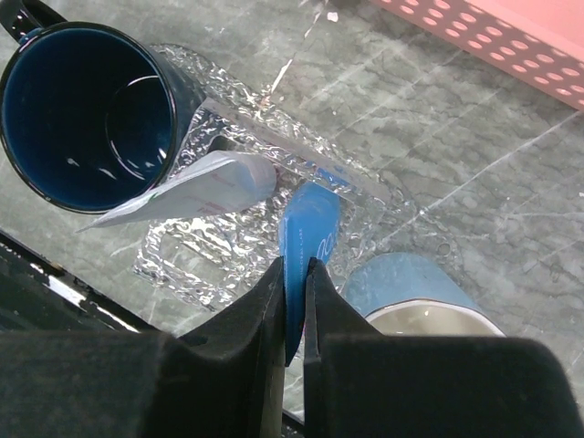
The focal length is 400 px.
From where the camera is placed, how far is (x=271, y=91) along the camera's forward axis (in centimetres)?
26.5

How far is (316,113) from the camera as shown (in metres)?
0.264

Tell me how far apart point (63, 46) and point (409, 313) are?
0.667 ft

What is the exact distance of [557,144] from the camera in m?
0.248

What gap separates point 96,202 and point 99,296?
5.21 inches

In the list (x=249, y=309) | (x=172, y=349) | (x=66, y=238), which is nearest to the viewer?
(x=172, y=349)

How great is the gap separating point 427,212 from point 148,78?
0.204 m

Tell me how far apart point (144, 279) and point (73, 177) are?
104mm

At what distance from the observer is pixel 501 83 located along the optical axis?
0.808 feet

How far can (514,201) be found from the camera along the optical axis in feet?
0.845

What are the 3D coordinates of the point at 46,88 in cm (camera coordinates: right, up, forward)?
(-12.7, 6.8, 21.1)

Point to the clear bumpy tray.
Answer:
(185,260)

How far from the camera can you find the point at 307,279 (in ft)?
0.400

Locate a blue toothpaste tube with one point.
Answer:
[309,224]

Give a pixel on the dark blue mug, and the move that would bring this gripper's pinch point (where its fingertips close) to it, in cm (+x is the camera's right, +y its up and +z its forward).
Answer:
(88, 115), offset (-12.8, 8.2, 10.0)

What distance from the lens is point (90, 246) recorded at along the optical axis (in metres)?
0.300

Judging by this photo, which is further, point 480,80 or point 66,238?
point 66,238

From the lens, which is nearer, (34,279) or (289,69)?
(289,69)

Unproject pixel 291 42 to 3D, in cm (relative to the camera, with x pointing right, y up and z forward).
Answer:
(0.0, 11.5, 25.8)

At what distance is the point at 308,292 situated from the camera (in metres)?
0.109

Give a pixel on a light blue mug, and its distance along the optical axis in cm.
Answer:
[418,306], 16.0 cm
